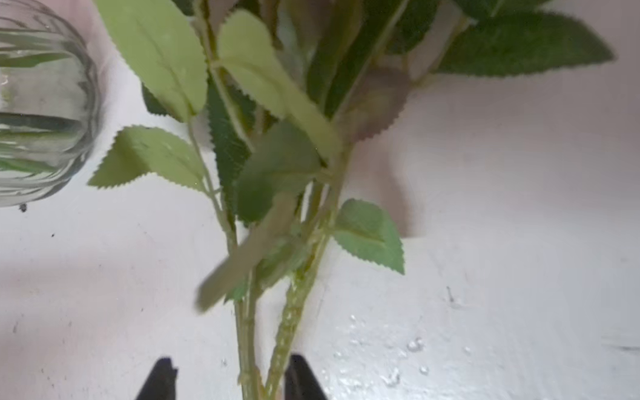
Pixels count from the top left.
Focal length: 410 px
distance from camera to the spot at pixel column 184, row 60 (cm)	13.7
distance from camera to the spot at pixel column 535, row 179 (cm)	14.8
distance from camera to the spot at pixel column 548, row 396 (cm)	15.6
